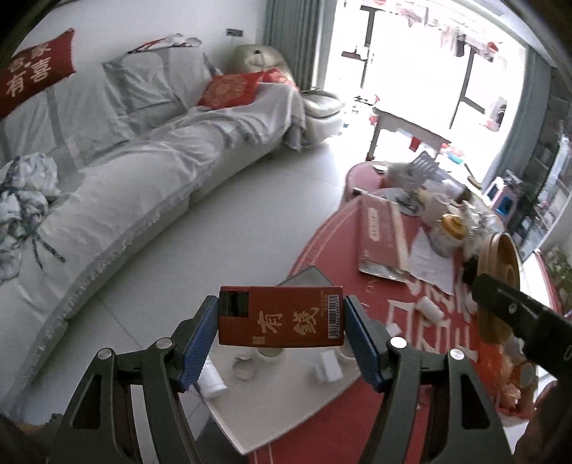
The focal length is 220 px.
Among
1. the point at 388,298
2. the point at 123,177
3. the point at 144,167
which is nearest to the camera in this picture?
the point at 388,298

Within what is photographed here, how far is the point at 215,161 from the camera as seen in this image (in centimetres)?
93.6

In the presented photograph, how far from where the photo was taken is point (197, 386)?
0.816 ft

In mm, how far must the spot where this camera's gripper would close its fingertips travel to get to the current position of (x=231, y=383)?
250

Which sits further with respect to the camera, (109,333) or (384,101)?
(384,101)

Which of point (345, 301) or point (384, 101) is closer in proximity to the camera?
point (345, 301)

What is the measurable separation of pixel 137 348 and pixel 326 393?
756 millimetres

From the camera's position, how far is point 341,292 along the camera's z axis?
11.3cm

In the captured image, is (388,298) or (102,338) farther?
(102,338)

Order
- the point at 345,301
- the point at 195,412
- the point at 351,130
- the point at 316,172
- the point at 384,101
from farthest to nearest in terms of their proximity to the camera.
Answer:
the point at 384,101, the point at 351,130, the point at 316,172, the point at 195,412, the point at 345,301

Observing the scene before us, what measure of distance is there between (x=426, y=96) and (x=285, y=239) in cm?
366.1

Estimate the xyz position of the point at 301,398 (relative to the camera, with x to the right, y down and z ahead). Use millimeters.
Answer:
(32, 238, 276)

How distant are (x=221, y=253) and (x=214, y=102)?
3.216 feet

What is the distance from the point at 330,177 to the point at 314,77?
1.431 m

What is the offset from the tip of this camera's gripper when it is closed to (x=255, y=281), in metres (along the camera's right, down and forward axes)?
(-0.109, 0.130, 0.818)

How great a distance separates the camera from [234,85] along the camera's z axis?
115.1 cm

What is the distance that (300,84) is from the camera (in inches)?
80.08

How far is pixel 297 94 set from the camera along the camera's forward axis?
4.188 ft

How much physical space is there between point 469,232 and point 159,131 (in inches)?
54.99

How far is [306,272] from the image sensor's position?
0.412 m

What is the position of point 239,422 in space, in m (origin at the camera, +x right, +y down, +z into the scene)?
(-0.061, 0.266, 0.243)

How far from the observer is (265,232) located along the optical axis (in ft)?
3.756

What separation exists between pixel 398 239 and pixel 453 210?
0.283 m

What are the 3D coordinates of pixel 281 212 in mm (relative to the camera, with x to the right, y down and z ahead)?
(6, -185, 1271)

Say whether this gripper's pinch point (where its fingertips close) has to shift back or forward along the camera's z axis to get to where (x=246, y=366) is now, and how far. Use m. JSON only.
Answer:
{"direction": "forward", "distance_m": 0.176}

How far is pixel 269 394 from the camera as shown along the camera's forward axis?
0.912ft

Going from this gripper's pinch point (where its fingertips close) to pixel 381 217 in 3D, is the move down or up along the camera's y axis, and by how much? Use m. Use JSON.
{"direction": "up", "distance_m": 0.108}
